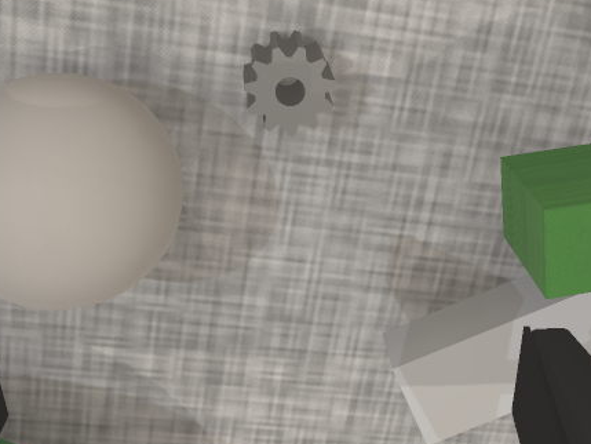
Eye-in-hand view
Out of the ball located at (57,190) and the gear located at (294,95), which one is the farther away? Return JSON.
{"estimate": "gear"}
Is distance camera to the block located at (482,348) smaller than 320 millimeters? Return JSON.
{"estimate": true}
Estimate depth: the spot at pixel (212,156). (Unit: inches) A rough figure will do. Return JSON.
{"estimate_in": 9}
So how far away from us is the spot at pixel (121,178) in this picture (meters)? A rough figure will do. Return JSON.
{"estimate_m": 0.18}
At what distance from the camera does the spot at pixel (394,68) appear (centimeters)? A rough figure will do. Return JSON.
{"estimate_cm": 22}
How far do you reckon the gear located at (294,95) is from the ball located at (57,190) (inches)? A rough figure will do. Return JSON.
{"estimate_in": 3}
